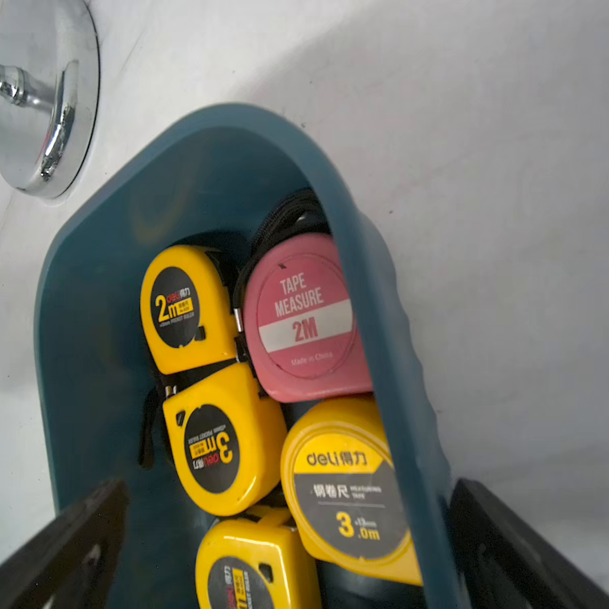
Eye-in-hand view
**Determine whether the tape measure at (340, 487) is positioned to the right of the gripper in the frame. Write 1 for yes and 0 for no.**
1

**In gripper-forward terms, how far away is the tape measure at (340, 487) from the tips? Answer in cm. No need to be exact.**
around 1 centimetre

